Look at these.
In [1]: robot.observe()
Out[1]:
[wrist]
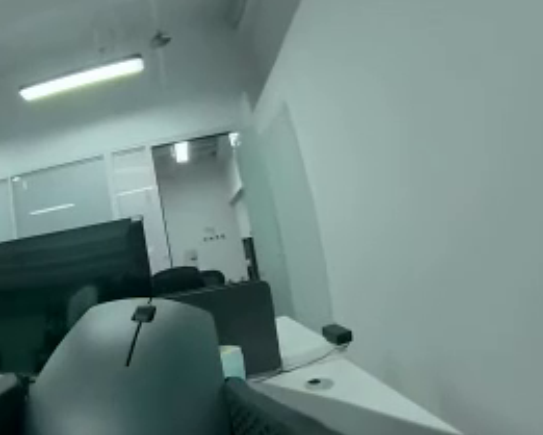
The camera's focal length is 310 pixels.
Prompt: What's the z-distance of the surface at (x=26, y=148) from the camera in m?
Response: Looks like 3.05m.

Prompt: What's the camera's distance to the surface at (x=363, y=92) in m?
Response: Depth: 1.94m.

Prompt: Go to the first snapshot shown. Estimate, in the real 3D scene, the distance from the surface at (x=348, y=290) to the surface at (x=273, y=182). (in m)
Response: It's about 1.15m.

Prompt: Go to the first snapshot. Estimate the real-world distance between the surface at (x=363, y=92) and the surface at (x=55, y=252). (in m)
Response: Roughly 1.87m in a straight line.

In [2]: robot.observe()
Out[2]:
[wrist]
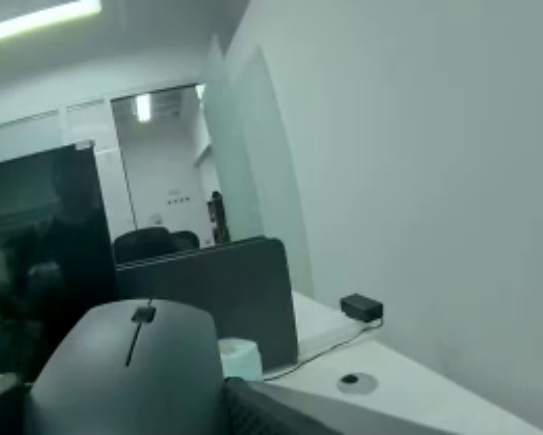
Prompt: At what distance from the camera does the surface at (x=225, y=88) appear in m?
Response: It's 2.58m away.

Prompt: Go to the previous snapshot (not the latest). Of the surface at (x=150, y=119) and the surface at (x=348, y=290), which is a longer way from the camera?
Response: It would be the surface at (x=150, y=119).

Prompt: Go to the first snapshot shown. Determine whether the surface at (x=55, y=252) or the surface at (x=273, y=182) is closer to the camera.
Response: It's the surface at (x=55, y=252).

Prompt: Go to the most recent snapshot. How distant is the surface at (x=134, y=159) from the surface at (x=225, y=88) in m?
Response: ~1.46m

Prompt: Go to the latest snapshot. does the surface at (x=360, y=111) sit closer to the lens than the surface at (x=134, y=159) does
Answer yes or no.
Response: yes

